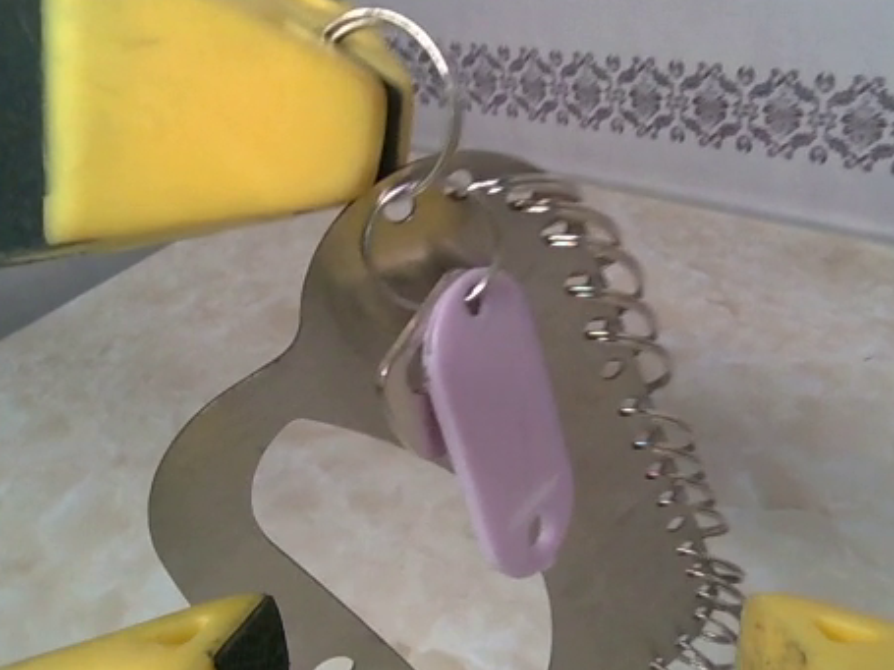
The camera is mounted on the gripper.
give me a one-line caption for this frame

A flat metal plate edged with small wire rings hangs in front of a mottled surface, with a tagged key on a ring.

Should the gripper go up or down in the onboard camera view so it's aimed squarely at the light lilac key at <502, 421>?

Up.

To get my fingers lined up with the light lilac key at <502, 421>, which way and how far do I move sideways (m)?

Best guess: 0.001 m to the left.

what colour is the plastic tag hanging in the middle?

The tag is light purple.

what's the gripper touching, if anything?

A metal ring, at the upper-left yellow part

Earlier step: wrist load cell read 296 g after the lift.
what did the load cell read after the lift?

296 g

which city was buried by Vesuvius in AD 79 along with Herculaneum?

Pompeii

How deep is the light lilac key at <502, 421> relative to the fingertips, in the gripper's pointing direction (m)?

Around 0.026 m forward.

